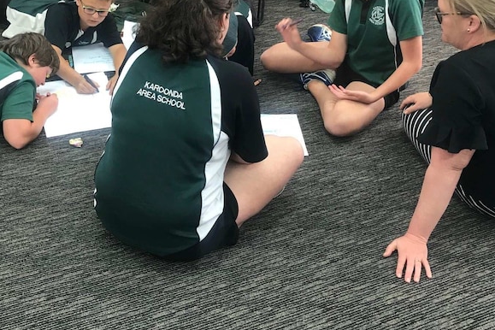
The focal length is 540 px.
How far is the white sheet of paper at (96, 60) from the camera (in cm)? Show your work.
Edges: (71, 58), (112, 58)
True size ≈ 19.4 cm
Size in pixels = 112 - 71 = 41 px
Distance = focal length * true size / size in pixels = 540 * 19.4 / 41 = 255.5 cm
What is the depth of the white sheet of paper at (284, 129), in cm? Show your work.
Edges: (261, 114), (308, 155)
True size ≈ 25.0 cm
Size in pixels = sqrt((308 - 261)^2 + (155 - 114)^2) = 62 px
Distance = focal length * true size / size in pixels = 540 * 25.0 / 62 = 217.7 cm
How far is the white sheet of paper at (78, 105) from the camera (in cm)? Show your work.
Edges: (37, 91), (107, 79)
True size ≈ 28.9 cm
Size in pixels = sqrt((107 - 37)^2 + (91 - 79)^2) = 71 px
Distance = focal length * true size / size in pixels = 540 * 28.9 / 71 = 219.8 cm
